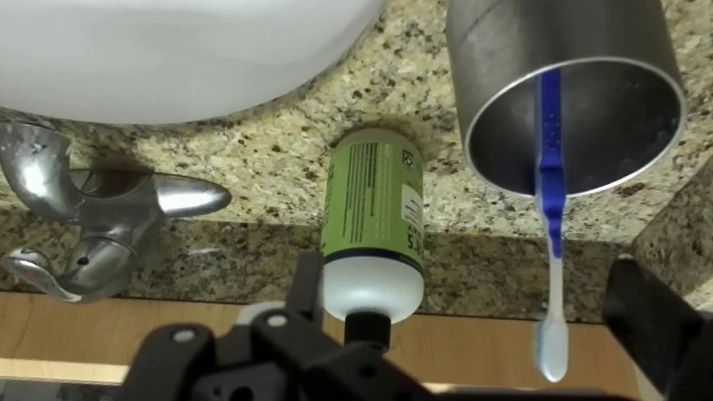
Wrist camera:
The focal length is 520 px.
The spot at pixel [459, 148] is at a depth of 40.5 cm.
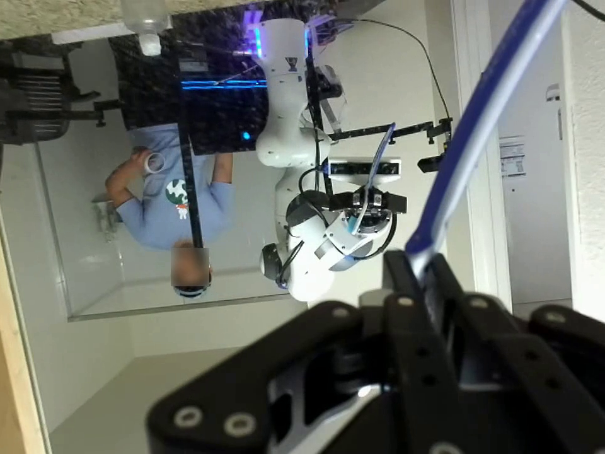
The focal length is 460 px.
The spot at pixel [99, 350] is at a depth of 371.9 cm.
